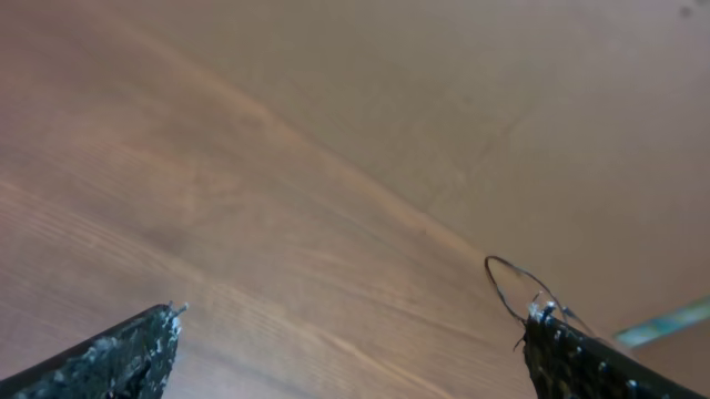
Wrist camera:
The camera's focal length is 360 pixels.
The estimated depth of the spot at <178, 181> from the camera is 43.2 cm.
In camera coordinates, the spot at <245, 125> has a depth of 58.1 cm.
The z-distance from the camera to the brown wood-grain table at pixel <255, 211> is 47.7 cm.
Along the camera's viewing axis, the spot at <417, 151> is 69.7 cm out.
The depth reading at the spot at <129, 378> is 7.8 cm.
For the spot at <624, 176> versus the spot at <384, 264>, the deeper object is the spot at <624, 176>.
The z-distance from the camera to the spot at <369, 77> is 62.3 cm.
